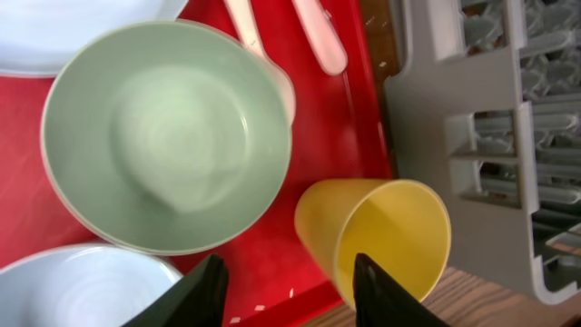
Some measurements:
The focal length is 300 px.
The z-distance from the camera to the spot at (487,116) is 19 centimetres.
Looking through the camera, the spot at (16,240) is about 17 centimetres away.
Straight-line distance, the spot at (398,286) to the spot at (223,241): 11 centimetres.
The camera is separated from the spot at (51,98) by 13 centimetres.
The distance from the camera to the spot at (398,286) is 7 centimetres.
